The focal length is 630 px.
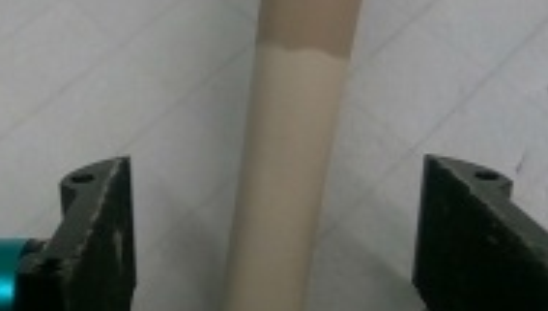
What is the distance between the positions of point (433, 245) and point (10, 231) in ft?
0.246

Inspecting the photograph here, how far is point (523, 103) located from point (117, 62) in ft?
0.265

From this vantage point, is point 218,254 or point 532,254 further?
point 218,254

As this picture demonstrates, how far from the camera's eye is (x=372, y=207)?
0.116 meters

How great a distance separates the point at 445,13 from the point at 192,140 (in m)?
0.059

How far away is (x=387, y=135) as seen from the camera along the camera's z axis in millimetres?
123

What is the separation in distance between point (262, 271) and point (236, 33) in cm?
6.2

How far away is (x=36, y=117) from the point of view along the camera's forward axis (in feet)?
0.407

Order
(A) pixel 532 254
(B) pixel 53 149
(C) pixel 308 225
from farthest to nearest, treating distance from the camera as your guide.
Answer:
(B) pixel 53 149, (C) pixel 308 225, (A) pixel 532 254

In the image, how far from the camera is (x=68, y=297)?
6.2 centimetres

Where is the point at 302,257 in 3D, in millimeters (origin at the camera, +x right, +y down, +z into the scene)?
(4, 15, 96)

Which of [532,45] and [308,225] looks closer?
[308,225]

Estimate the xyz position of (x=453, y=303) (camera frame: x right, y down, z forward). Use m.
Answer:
(0.023, 0.020, 0.085)

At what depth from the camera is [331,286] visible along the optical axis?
109 millimetres

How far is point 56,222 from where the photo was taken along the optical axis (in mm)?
114

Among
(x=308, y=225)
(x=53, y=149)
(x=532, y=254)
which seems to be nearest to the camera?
(x=532, y=254)

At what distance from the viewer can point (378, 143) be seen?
12.2 centimetres

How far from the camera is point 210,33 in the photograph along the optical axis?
13.4 centimetres

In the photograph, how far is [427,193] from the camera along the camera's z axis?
90 mm

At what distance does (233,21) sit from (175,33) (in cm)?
1.3

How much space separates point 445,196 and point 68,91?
0.079 meters

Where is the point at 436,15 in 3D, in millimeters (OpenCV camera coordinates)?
(33, -29, 136)

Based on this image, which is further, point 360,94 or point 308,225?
point 360,94
